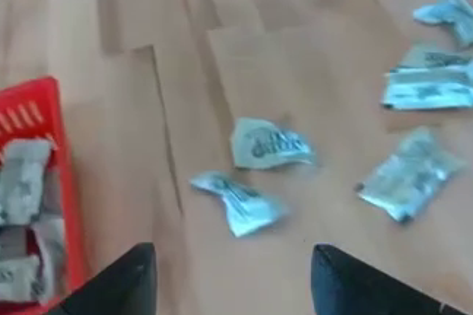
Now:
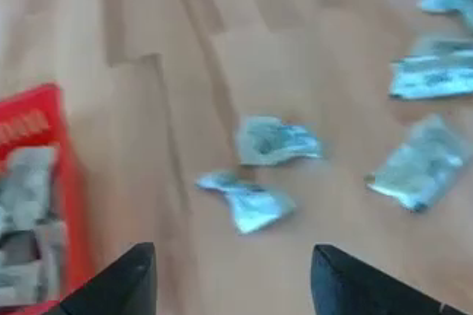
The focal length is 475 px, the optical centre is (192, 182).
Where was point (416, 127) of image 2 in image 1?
[405, 139]
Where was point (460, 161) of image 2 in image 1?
[445, 175]
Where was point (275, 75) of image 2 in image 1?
[270, 76]
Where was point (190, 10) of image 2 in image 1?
[186, 3]
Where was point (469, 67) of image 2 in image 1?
[458, 82]
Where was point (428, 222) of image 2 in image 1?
[414, 234]
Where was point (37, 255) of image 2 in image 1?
[32, 251]
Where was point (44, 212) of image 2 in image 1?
[39, 207]
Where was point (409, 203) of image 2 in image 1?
[396, 214]
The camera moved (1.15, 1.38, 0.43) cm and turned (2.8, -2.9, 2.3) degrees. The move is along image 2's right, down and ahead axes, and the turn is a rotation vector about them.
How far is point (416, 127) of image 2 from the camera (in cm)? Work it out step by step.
Match in image 1: (405, 139)
Lens distortion: small
With the camera's turn undone = (405, 139) rotated by (-2.8, 2.9, -2.3) degrees = (432, 152)
Parallax in y = 152 - 127 = 25 px
Pixels from centre = 152 - 182 = -30 px
Depth = (focal length * move down - pixels from centre * move ahead) / parallax = (475 * 1.38 - (-30) * 0.43) / 25 = (655.5 - (-12.9)) / 25 = 668.4 / 25 = 26.7 cm
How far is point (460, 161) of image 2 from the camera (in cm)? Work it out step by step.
Match in image 1: (445, 175)
Lens distortion: small
With the camera's turn undone = (445, 175) rotated by (-2.8, 2.9, -2.3) degrees = (477, 187)
Parallax in y = 187 - 161 = 26 px
Pixels from centre = 187 - 182 = 5 px
Depth = (focal length * move down - pixels from centre * move ahead) / parallax = (475 * 1.38 - 5 * 0.43) / 26 = (655.5 - 2.15) / 26 = 653.35 / 26 = 25.1 cm
